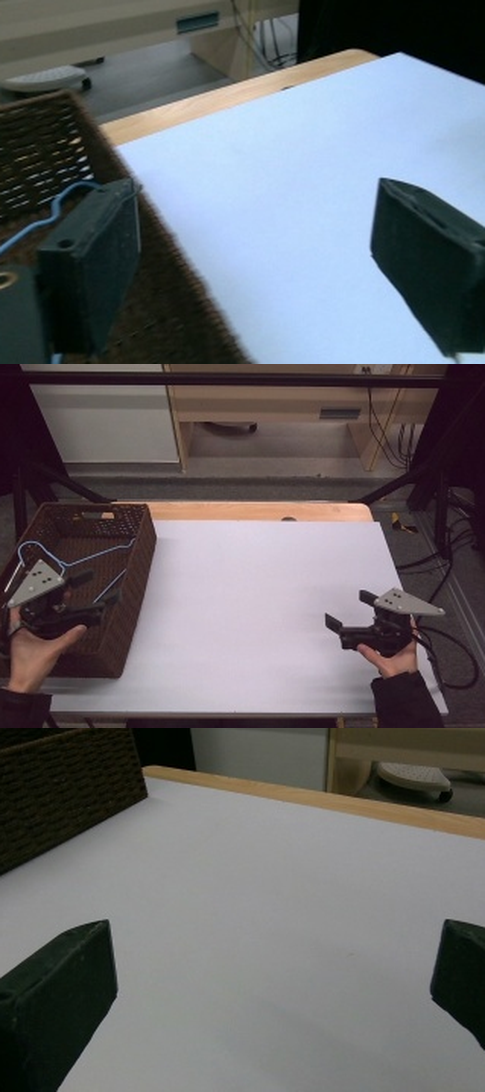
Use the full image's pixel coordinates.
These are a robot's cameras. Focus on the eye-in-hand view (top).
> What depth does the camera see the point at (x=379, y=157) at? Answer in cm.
about 45.4 cm
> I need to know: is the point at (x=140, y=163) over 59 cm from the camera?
no
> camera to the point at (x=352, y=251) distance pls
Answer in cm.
about 34.3 cm
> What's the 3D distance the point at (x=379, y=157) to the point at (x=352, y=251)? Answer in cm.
about 16.1 cm
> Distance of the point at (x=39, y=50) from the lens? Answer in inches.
about 48.7 in
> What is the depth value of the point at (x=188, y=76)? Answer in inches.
about 76.0 in
